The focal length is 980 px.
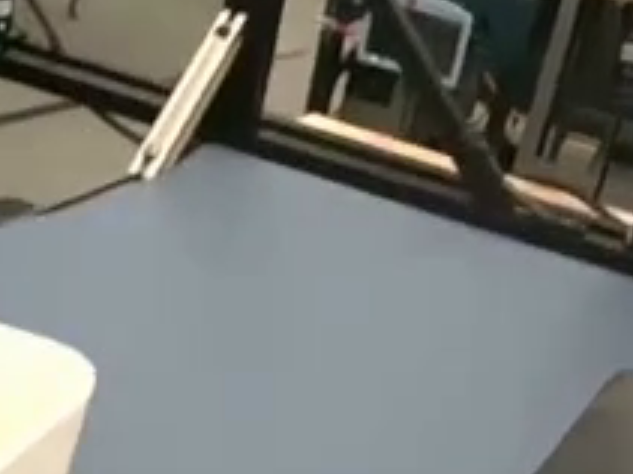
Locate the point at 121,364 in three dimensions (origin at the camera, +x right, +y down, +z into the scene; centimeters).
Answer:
(-8.4, 5.8, 47.7)

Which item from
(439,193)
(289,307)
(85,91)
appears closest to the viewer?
(289,307)

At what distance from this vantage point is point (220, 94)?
792mm

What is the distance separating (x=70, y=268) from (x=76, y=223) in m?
0.061

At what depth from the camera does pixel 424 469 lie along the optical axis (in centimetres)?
43.4

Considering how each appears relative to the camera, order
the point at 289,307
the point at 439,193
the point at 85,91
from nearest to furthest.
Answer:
the point at 289,307, the point at 439,193, the point at 85,91

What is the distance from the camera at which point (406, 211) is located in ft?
2.454

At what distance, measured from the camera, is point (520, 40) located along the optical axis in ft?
9.009

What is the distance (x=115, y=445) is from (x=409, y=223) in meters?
0.354

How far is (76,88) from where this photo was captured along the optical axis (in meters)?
0.852

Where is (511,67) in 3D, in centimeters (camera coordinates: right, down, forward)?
(55.9, -49.0, 277.9)

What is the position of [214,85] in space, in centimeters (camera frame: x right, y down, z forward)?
(-7.0, -11.2, 76.6)

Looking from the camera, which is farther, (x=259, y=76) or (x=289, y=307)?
(x=259, y=76)

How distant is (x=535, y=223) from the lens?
2.434 ft

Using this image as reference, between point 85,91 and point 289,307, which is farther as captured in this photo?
point 85,91

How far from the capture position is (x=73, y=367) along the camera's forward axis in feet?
1.024

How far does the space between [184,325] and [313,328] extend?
0.068m

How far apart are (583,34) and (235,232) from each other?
2350mm

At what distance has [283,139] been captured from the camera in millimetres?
812

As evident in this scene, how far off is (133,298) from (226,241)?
106 millimetres

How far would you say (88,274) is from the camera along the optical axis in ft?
1.827

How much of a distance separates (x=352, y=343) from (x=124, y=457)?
0.157 metres
